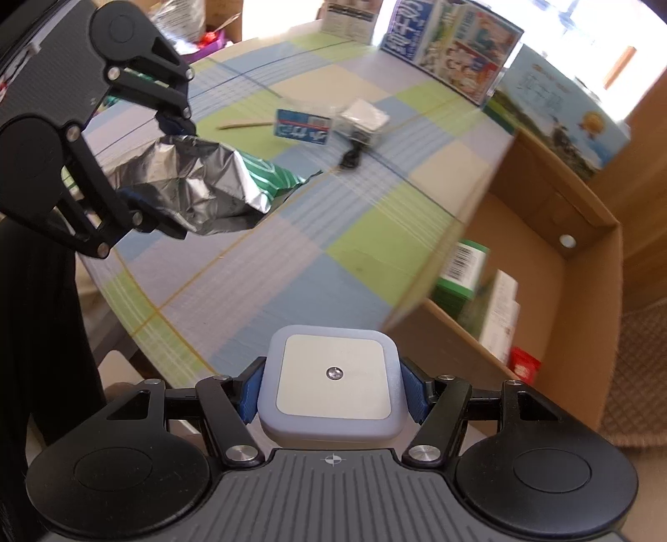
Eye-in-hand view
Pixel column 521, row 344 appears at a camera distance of 0.335 m.
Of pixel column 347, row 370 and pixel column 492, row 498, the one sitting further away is pixel column 347, row 370.
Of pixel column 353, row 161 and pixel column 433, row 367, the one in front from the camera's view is pixel column 433, row 367.
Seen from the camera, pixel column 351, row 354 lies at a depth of 0.124 m.
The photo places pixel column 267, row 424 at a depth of 0.097 m.
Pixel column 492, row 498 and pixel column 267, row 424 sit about 0.075 m from each other.
